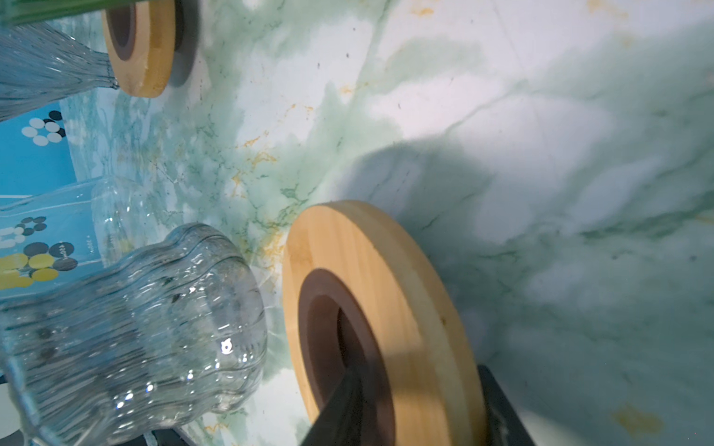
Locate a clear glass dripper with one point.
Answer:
(23, 63)

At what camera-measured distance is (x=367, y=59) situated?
0.11 m

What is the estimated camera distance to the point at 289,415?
208 mm

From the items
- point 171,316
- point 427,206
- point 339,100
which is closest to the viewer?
point 427,206

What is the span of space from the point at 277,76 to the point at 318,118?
0.116ft

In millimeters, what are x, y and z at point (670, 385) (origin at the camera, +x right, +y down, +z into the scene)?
(73, 36, 63)

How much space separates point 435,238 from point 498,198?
0.03 meters

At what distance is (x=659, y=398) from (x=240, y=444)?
0.955 ft

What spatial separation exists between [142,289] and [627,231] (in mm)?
200

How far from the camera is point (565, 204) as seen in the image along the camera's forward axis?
7.3cm

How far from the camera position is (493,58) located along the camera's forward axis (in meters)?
0.08

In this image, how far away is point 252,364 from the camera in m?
0.18

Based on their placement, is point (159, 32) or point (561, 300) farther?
point (159, 32)

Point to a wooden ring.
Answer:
(378, 281)

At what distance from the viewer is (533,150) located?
0.250 ft

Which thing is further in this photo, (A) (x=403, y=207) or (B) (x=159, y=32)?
(B) (x=159, y=32)

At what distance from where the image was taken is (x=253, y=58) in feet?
0.55

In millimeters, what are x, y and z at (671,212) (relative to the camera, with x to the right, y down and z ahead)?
(69, -2, 57)

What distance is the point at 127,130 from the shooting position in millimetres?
355
